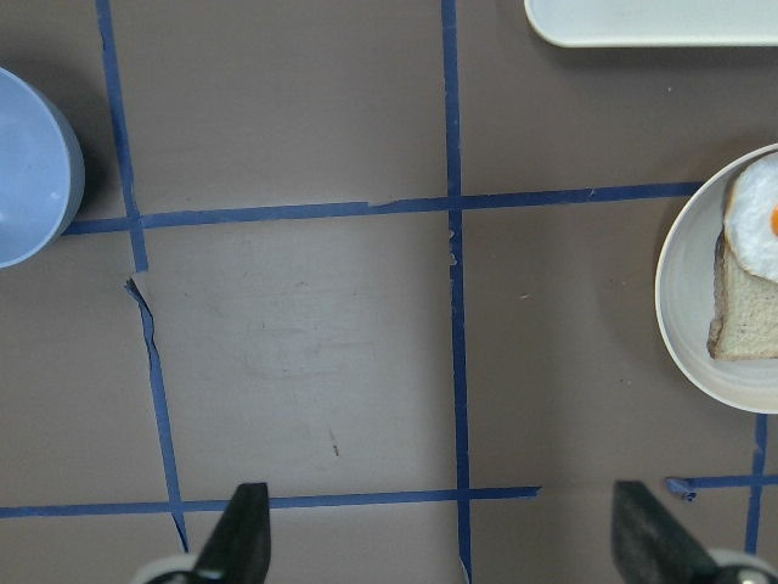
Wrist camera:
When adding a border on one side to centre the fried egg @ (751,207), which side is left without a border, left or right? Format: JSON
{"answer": "left"}
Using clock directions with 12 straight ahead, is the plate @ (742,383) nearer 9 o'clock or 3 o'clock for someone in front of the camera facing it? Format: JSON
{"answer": "9 o'clock"}
